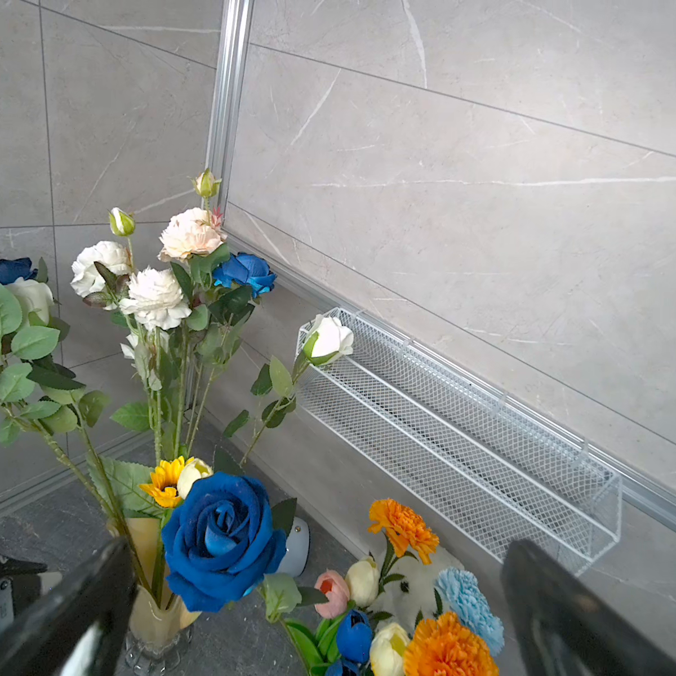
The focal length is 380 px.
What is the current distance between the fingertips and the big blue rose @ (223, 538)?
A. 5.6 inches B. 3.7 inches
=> A. 5.6 inches
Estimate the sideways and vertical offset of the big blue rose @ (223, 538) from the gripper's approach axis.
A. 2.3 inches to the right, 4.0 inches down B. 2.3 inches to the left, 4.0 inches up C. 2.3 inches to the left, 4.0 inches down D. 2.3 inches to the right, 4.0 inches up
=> C. 2.3 inches to the left, 4.0 inches down
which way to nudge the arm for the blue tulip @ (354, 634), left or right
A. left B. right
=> B. right
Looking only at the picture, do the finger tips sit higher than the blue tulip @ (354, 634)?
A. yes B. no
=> A. yes
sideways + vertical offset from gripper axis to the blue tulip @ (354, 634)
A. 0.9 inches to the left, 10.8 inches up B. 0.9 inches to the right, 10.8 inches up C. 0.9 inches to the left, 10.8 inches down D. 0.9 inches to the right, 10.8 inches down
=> D. 0.9 inches to the right, 10.8 inches down
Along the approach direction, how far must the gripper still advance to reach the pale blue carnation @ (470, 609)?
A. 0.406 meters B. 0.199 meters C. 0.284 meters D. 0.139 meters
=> D. 0.139 meters
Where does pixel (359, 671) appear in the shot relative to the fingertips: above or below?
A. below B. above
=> A. below
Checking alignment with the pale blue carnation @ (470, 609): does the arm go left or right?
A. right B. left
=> A. right
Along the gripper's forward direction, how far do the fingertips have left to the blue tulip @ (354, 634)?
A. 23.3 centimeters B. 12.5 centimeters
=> B. 12.5 centimeters
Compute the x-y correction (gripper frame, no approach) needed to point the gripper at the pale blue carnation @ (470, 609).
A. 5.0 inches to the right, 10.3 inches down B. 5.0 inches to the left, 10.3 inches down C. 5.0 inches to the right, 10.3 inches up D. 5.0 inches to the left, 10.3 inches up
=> A. 5.0 inches to the right, 10.3 inches down
